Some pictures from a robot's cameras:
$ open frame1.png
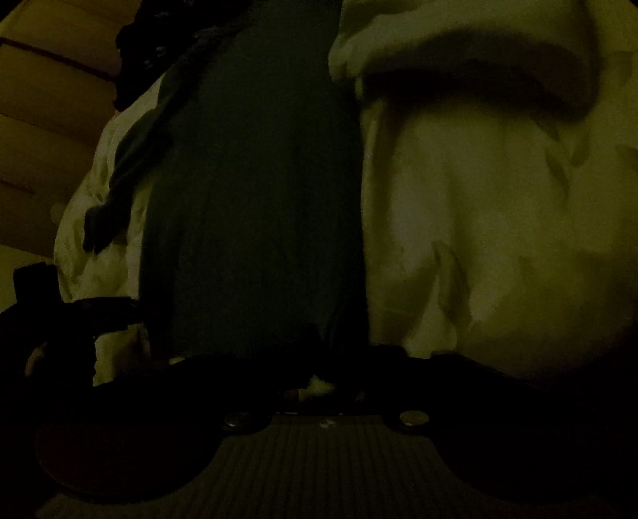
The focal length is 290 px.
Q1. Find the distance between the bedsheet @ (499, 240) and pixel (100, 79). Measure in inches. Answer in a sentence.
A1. That's roughly 75.5 inches.

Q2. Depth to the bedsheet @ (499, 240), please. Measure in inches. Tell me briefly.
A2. Somewhere near 4.7 inches.

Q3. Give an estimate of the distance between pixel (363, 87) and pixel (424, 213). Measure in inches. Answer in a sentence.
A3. It's about 3.5 inches.

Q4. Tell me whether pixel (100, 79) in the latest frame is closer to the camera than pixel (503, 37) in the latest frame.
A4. No

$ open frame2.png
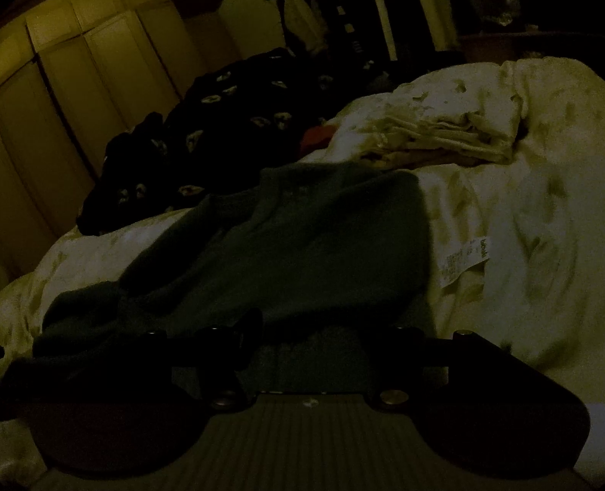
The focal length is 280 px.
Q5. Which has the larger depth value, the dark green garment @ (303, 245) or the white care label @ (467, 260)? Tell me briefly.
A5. Probably the dark green garment.

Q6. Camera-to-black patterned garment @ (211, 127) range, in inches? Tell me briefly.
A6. Close to 20.5 inches.

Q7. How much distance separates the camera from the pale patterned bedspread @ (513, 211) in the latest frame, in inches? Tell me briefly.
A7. Somewhere near 5.8 inches.

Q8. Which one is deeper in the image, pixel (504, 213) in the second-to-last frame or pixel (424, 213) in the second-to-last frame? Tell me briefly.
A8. Probably pixel (424, 213) in the second-to-last frame.

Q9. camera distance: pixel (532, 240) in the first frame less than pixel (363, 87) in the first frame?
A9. Yes

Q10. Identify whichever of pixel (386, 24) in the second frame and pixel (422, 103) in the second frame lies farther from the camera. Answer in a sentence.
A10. That would be pixel (386, 24) in the second frame.

